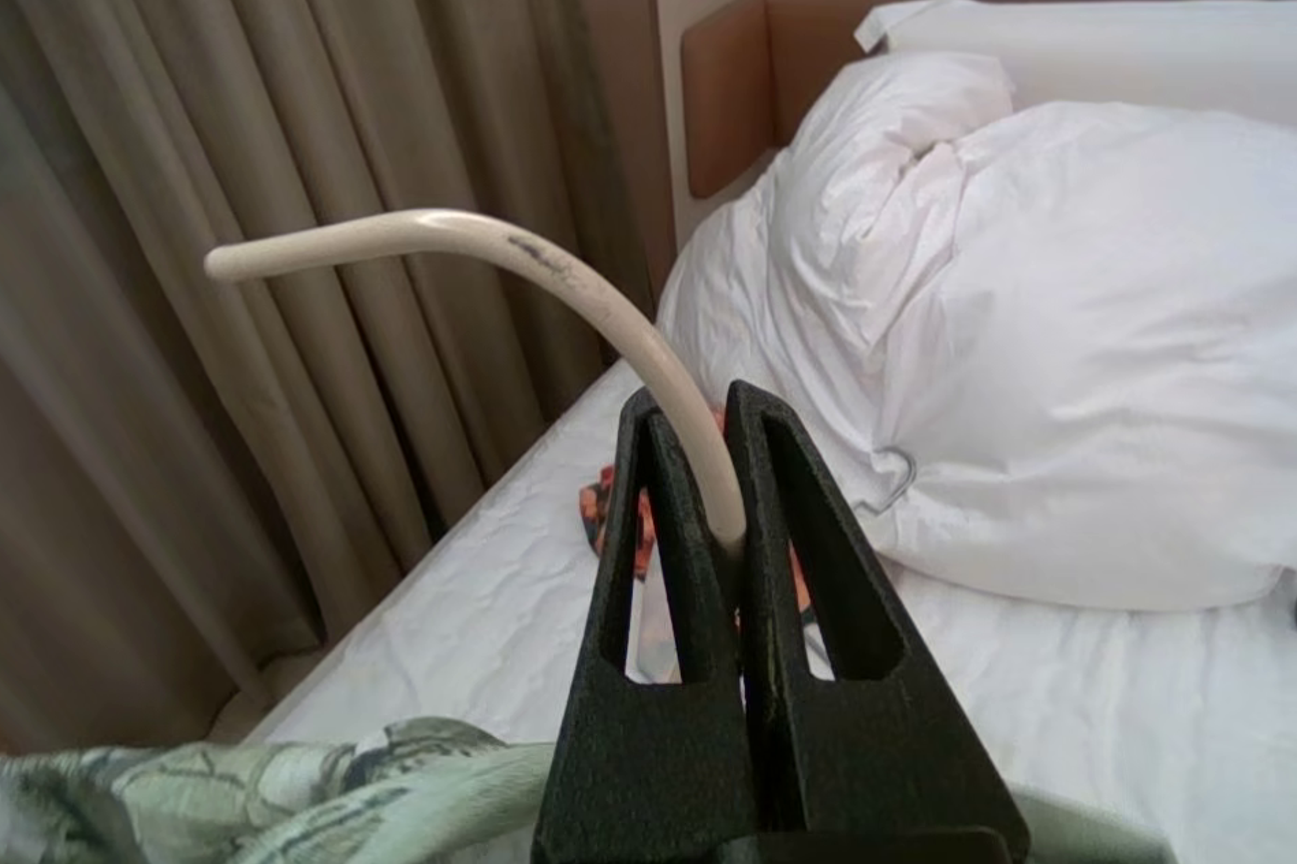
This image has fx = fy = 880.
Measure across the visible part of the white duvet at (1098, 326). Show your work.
Real size ≈ 57.8 cm
Edge pixels: (1056, 602), (1132, 106)
Size in pixels = sqrt((1132 - 1056)^2 + (602 - 106)^2) = 502 px
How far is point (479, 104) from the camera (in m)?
1.89
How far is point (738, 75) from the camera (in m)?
1.60
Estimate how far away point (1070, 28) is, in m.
1.24
